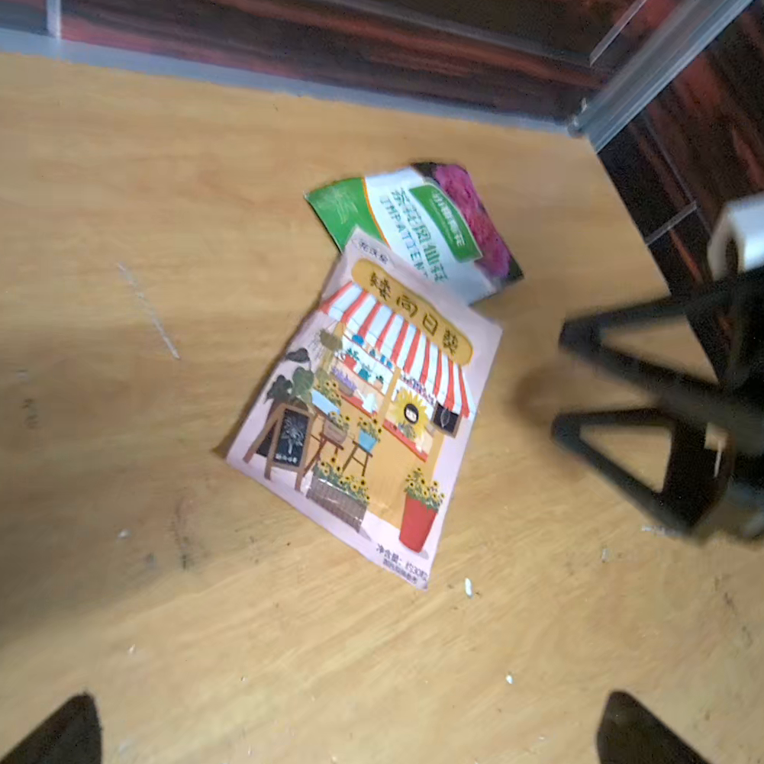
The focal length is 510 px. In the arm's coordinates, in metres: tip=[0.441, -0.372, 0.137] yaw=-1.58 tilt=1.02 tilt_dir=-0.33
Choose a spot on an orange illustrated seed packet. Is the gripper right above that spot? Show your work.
Orange illustrated seed packet: pixel (369, 420)
Going straight down, the gripper lands at: (190, 713)
Gap right in the image ≈ 0.076 m
Gap up in the image ≈ 0.129 m
Image right, in the arm's axes = (cos(yaw), sin(yaw)) = (cos(-1.58), sin(-1.58)) = (-0.009, -1.000)
Image up, in the arm's axes = (-sin(yaw), cos(yaw)) = (1.000, -0.009)
Move = gap right × image right + gap up × image up = 0.076 × (-0.009, -1.000) + 0.129 × (1.000, -0.009) = (0.128, -0.077) m
New position = tip + move = (0.441, -0.372) + (0.128, -0.077) = (0.569, -0.449) m
Distance to move = √(0.128² + (-0.077)²) = 0.149 m
Lined up (within 0.02 m)? 0.149 ≥ 0.02, so no
